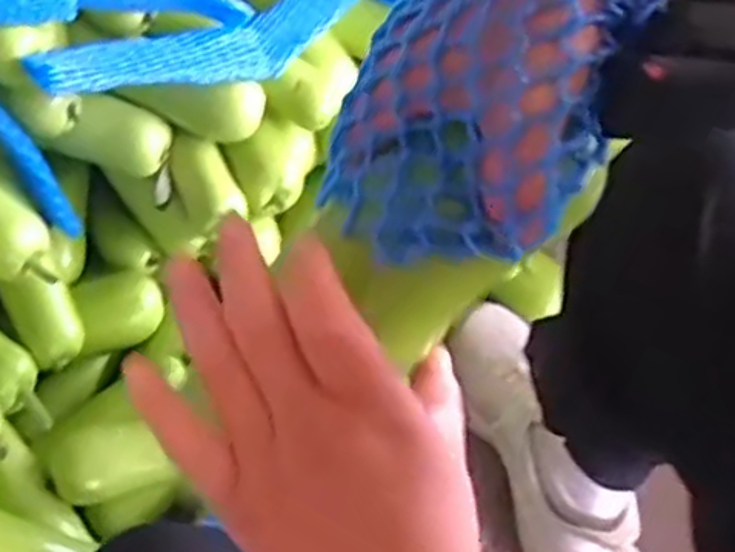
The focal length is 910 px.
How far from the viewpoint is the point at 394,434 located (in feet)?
1.01

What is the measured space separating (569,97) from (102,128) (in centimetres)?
59.8

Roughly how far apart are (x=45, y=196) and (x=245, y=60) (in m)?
0.22

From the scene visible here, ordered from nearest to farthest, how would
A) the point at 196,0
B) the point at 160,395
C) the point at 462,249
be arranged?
the point at 160,395 < the point at 462,249 < the point at 196,0

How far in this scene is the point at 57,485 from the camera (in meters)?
0.75

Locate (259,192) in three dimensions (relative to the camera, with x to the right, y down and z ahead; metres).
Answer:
(-0.104, -0.080, 0.869)

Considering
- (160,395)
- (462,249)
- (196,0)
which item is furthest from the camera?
(196,0)

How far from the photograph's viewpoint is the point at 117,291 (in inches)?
33.79

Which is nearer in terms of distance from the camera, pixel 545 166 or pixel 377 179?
pixel 545 166

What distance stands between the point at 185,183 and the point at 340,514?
59.3 centimetres

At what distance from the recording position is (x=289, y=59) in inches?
33.96

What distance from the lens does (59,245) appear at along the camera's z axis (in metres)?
0.84

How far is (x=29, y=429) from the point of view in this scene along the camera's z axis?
0.79m

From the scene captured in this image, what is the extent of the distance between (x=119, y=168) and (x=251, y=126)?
0.14m

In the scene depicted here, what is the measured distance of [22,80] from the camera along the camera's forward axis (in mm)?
692

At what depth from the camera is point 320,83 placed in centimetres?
88.8

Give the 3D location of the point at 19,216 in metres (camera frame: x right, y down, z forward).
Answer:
(-0.289, -0.048, 0.725)

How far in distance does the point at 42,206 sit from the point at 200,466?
0.56 m

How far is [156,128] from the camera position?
32.99 inches

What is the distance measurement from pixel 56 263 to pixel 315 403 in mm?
600

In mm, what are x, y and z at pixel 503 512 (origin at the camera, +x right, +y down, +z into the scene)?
(121, 217, 922)

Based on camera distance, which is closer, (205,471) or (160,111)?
(205,471)
